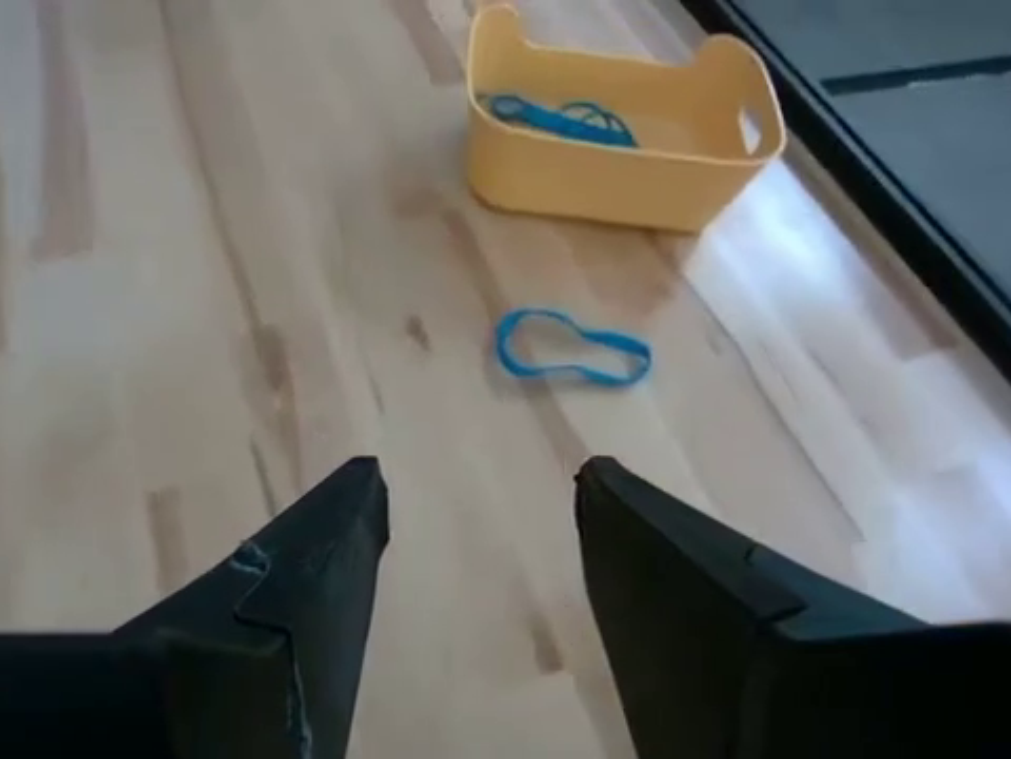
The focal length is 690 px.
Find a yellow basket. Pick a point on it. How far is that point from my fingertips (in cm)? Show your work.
Where the fingertips would meet: at (493, 491), depth ≈ 10.9 cm
Yellow basket: at (662, 186), depth ≈ 32.8 cm
Ahead = object depth - fingertip depth = 32.8 - 10.9 = 21.9 cm
Right of the fingertips ≈ 10.2 cm
Down from the fingertips ≈ -10.9 cm
Total distance = √(ahead² + right² + down²) = √(21.9² + 10.2² + (-10.9)²) = 26.5 cm
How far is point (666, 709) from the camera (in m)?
0.08
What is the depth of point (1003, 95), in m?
1.82
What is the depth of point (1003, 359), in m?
0.34
